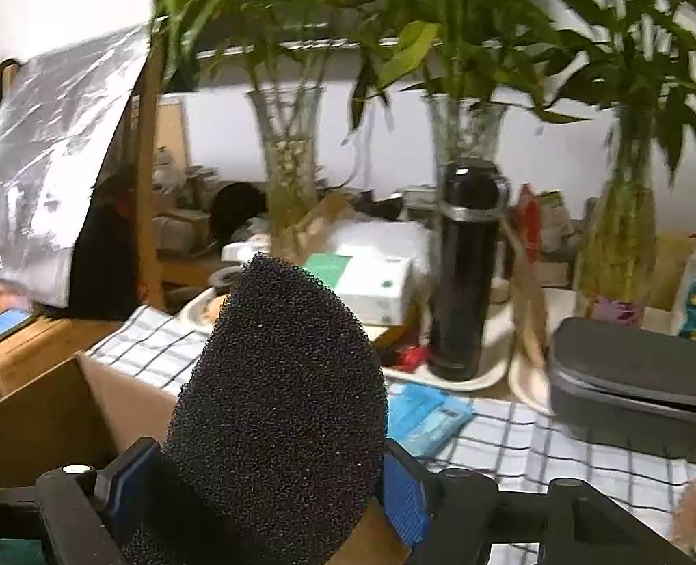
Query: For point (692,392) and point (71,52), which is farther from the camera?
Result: Point (71,52)
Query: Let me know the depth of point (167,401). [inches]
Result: About 11.1 inches
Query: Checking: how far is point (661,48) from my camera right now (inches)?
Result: About 21.1 inches
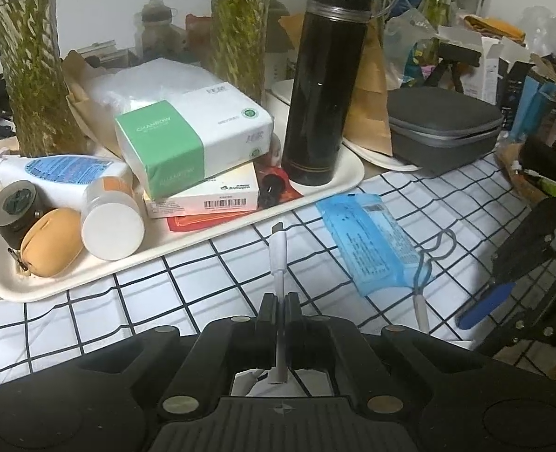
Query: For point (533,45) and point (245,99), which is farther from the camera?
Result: Point (533,45)
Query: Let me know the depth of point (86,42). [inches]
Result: About 26.8 inches
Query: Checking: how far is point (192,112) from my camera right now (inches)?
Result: About 12.2 inches
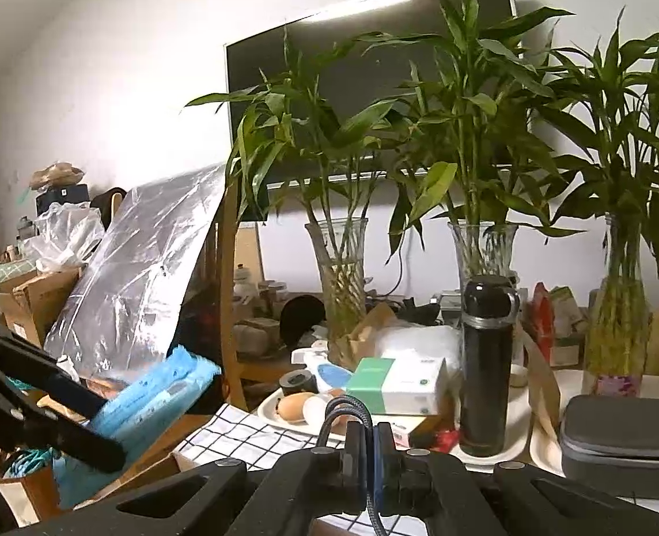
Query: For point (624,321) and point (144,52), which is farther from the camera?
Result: Point (144,52)
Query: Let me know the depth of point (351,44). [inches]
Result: About 21.7 inches
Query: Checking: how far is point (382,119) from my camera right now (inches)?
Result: About 23.9 inches
